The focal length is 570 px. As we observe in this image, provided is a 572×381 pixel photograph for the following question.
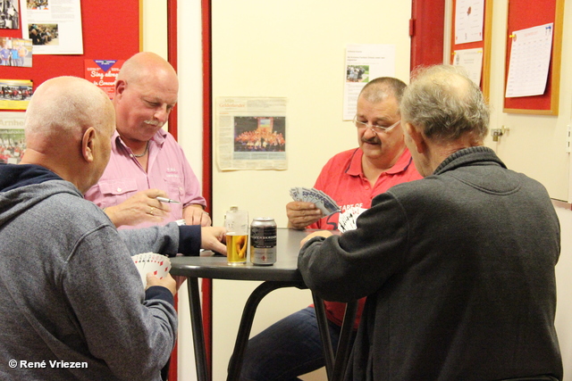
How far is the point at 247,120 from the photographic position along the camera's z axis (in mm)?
3297

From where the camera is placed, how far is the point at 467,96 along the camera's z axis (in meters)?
1.56

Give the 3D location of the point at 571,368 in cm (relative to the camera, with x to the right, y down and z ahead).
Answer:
(108, 68, 217)

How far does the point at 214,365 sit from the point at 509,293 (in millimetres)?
2360

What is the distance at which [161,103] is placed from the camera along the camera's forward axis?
2.46 meters

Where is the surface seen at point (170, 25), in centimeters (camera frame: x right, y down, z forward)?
(-64, -91, 314)

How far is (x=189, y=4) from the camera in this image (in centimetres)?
318

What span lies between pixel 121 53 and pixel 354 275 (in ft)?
7.11

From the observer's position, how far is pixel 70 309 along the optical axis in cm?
120

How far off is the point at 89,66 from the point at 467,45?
2049 millimetres

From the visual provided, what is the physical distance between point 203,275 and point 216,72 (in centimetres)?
183

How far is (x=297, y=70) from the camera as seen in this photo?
10.8 feet

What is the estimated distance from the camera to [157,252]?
1884 millimetres

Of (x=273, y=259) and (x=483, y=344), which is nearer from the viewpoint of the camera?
(x=483, y=344)

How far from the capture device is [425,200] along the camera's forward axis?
1.37 m

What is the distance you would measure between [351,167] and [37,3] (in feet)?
6.13

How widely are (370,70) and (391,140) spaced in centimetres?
104

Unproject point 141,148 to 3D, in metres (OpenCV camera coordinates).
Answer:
(-0.65, -0.19, 2.57)

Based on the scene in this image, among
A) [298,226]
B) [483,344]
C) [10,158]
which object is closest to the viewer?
[483,344]

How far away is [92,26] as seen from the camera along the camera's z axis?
10.1 ft

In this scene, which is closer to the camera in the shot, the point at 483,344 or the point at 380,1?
the point at 483,344

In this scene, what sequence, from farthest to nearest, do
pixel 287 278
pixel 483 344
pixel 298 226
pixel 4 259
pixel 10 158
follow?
pixel 10 158, pixel 298 226, pixel 287 278, pixel 483 344, pixel 4 259

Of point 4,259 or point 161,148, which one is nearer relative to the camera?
point 4,259
